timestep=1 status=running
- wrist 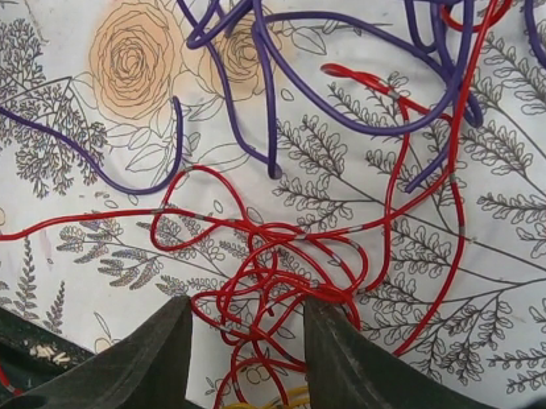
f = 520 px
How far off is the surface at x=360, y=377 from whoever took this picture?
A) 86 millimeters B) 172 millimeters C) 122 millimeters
A) 86 millimeters
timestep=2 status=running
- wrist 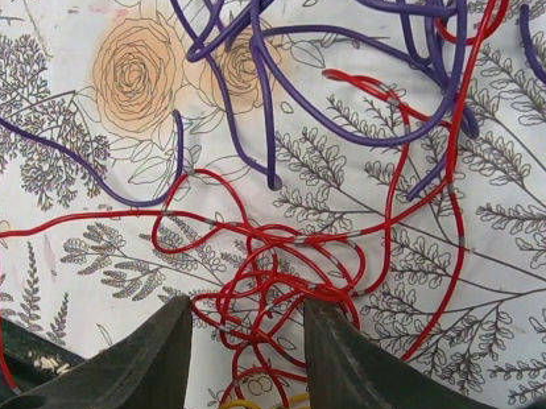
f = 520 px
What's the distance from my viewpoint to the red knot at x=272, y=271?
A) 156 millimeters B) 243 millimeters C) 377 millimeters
A) 156 millimeters
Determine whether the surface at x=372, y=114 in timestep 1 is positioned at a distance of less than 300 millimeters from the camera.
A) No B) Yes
B) Yes
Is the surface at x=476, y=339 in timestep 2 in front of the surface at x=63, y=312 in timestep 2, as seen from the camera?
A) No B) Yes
B) Yes
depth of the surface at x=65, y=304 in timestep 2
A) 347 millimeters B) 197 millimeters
B) 197 millimeters
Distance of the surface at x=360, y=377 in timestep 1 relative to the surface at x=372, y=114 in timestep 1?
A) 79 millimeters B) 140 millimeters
A) 79 millimeters
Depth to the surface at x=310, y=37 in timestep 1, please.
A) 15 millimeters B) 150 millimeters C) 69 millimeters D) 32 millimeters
B) 150 millimeters
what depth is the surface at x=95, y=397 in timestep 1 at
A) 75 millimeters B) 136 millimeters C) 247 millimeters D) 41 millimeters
A) 75 millimeters
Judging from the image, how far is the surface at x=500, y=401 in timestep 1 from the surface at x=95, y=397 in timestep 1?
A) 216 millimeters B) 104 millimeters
B) 104 millimeters
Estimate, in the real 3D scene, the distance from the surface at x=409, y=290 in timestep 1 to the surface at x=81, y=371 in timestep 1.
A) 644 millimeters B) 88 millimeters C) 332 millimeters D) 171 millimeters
B) 88 millimeters
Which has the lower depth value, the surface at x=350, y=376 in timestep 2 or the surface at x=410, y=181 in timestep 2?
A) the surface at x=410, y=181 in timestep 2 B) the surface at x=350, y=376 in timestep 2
B) the surface at x=350, y=376 in timestep 2
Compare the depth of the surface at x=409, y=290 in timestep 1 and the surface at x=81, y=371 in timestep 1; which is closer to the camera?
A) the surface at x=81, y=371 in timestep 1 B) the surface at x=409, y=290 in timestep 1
A) the surface at x=81, y=371 in timestep 1
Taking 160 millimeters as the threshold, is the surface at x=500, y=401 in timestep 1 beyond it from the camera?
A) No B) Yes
A) No
